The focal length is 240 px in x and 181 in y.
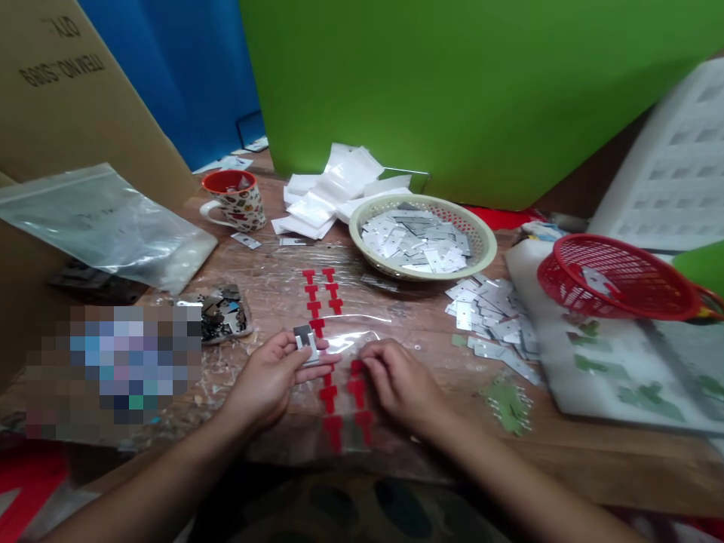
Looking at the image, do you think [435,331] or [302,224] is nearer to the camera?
[435,331]

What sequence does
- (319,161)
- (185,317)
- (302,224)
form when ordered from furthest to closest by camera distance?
(319,161) > (302,224) > (185,317)

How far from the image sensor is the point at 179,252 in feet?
1.177

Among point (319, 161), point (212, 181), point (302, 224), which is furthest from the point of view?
point (319, 161)

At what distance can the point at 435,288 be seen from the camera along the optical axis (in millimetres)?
415

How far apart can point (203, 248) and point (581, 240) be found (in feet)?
1.899

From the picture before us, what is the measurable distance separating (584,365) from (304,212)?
500 millimetres

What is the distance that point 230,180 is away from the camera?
367mm

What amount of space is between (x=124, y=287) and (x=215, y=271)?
4.54 inches

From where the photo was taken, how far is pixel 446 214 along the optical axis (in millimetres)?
456

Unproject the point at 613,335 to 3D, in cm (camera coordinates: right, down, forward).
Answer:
(33.5, 11.4, 34.3)

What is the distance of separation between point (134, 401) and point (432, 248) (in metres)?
0.488

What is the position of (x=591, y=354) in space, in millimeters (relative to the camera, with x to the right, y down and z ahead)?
(281, 135, 315)

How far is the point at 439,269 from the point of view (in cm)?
37.9

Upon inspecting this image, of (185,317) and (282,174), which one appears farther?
(282,174)

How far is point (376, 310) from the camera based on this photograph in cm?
37.6

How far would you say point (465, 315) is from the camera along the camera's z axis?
39.2 cm

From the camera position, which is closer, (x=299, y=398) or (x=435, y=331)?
(x=299, y=398)

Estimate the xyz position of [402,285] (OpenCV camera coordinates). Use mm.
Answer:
(68, 32, 413)

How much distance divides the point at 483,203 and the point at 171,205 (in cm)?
68.1

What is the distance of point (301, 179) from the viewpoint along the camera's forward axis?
1.565 ft

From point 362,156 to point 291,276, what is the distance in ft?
1.142

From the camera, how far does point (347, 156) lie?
0.466 m
